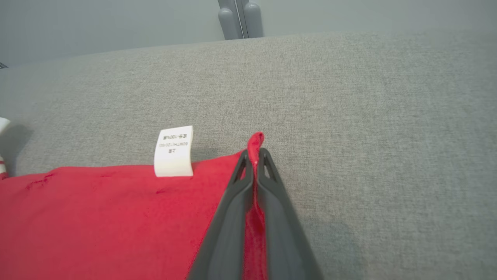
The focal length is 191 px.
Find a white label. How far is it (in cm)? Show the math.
Position in the image: (173, 151)
Edge pixels: (173, 128), (173, 176)
Span in the image = 176 - 128 = 48 px
Real span ≈ 3.2 cm
Depth = focal length · real span / span in the image = 191 · 3.2 / 48 = 12.7 cm
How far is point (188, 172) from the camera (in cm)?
12.3
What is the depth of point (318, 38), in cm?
20.6
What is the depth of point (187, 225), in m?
0.12
